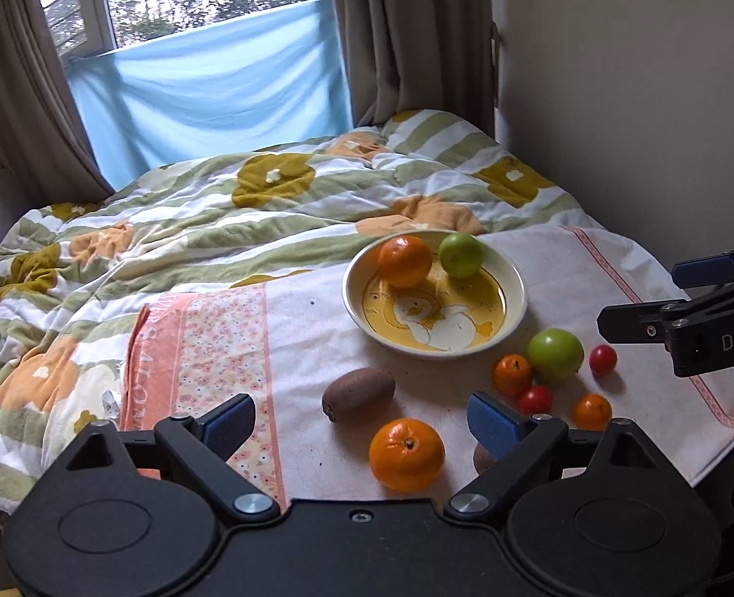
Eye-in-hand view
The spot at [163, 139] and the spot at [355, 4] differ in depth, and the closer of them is the spot at [355, 4].
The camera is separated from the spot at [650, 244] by 31.3 in.
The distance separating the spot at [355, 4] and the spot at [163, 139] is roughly 37.7 in.
